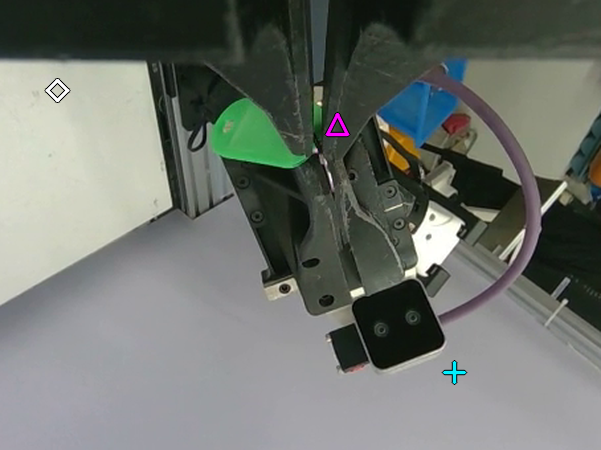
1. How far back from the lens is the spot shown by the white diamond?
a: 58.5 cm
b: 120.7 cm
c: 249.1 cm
a: 58.5 cm
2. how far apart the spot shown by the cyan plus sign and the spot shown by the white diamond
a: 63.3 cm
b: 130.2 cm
a: 63.3 cm
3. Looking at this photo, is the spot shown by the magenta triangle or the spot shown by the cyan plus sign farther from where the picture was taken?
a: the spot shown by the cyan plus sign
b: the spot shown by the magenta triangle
a: the spot shown by the cyan plus sign
